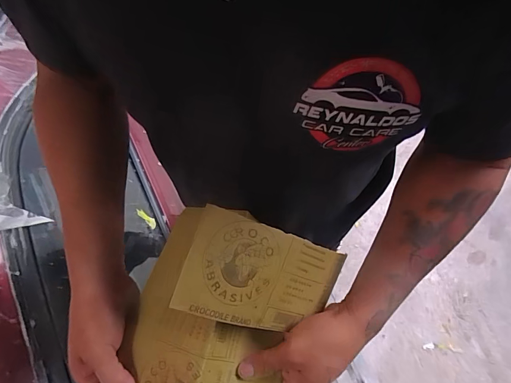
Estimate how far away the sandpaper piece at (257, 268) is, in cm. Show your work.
Opposite edges: (188, 253), (327, 301)
True size ≈ 13.8 cm
Size in pixels = √((327 − 188)² + (301 − 253)²) = 147 px
Focal length ≈ 350 px
Distance = focal length × true size / size in pixels = 350 × 13.8 / 147 = 32.9 cm
